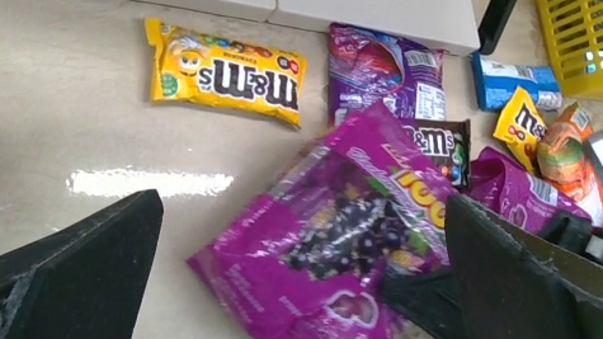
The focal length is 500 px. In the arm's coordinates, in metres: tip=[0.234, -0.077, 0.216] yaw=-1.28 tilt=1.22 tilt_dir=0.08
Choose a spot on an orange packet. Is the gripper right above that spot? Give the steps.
Orange packet: pixel (568, 147)
Going straight down, the gripper lands at: (158, 242)
Error right in the image ~ 0.389 m
Error up in the image ~ 0.108 m
Image right, in the arm's axes = (cos(yaw), sin(yaw)) = (cos(-1.28), sin(-1.28)) = (0.287, -0.958)
Image up, in the arm's axes = (-sin(yaw), cos(yaw)) = (0.958, 0.287)
Move = error right * image right + error up * image up = 0.389 * (0.287, -0.958) + 0.108 * (0.958, 0.287) = (0.215, -0.342) m
Goal = tip + move = (0.234, -0.077) + (0.215, -0.342) = (0.449, -0.419) m
Length of the move = sqrt(0.215**2 + (-0.342)**2) = 0.404 m
Lined up (within 0.02 m)? 0.404 >= 0.02, so no
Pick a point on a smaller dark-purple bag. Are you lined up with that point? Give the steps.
Smaller dark-purple bag: pixel (384, 65)
Going straight down, the gripper lands at: (158, 242)
Error right in the image ~ 0.168 m
Error up in the image ~ 0.152 m
Image right, in the arm's axes = (cos(yaw), sin(yaw)) = (cos(-1.28), sin(-1.28)) = (0.287, -0.958)
Image up, in the arm's axes = (-sin(yaw), cos(yaw)) = (0.958, 0.287)
Move = error right * image right + error up * image up = 0.168 * (0.287, -0.958) + 0.152 * (0.958, 0.287) = (0.194, -0.117) m
Goal = tip + move = (0.234, -0.077) + (0.194, -0.117) = (0.428, -0.194) m
Length of the move = sqrt(0.194**2 + (-0.117)**2) = 0.227 m
Lined up (within 0.02 m)? 0.227 >= 0.02, so no
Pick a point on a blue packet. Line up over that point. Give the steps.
Blue packet: pixel (517, 80)
Going straight down, the gripper lands at: (158, 242)
Error right in the image ~ 0.356 m
Error up in the image ~ 0.184 m
Image right, in the arm's axes = (cos(yaw), sin(yaw)) = (cos(-1.28), sin(-1.28)) = (0.287, -0.958)
Image up, in the arm's axes = (-sin(yaw), cos(yaw)) = (0.958, 0.287)
Move = error right * image right + error up * image up = 0.356 * (0.287, -0.958) + 0.184 * (0.958, 0.287) = (0.278, -0.288) m
Goal = tip + move = (0.234, -0.077) + (0.278, -0.288) = (0.512, -0.365) m
Length of the move = sqrt(0.278**2 + (-0.288)**2) = 0.400 m
Lined up before moving (within 0.02 m)? 0.400 >= 0.02, so no
